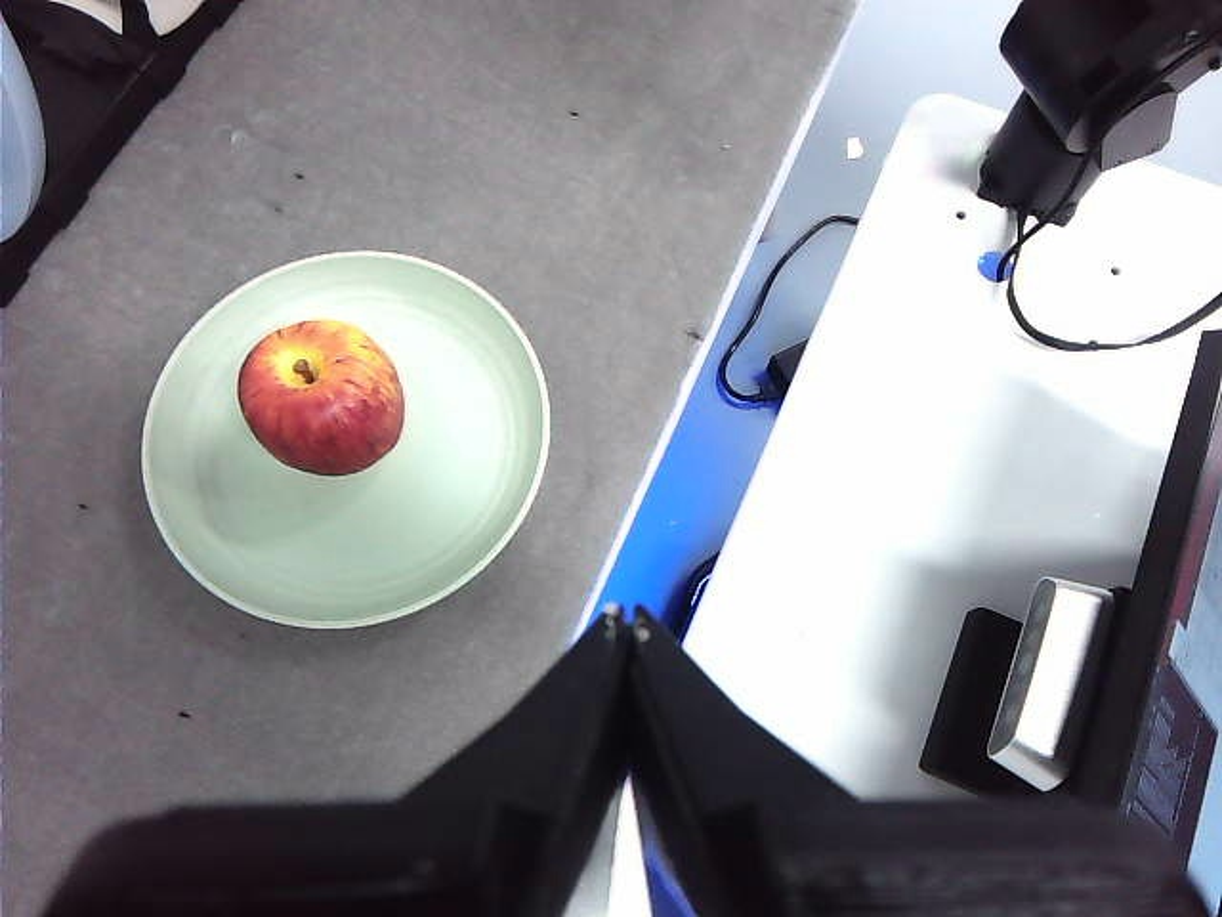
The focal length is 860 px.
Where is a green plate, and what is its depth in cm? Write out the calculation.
Location: (302, 549)
Edge pixels: (161, 532), (530, 347)
Span in the image = √((530 - 161)² + (532 - 347)²) = 413 px
Physical span ≈ 20.3 cm
Depth = focal length · physical span / span in the image = 860 · 20.3 / 413 = 42.3 cm
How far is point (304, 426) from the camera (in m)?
0.374
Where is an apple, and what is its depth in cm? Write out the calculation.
Location: (319, 392)
Edge pixels: (239, 398), (403, 398)
Span in the image = 403 - 239 = 164 px
Physical span ≈ 7.1 cm
Depth = focal length · physical span / span in the image = 860 · 7.1 / 164 = 37.2 cm
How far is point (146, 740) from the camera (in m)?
0.411
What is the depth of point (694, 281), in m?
0.491
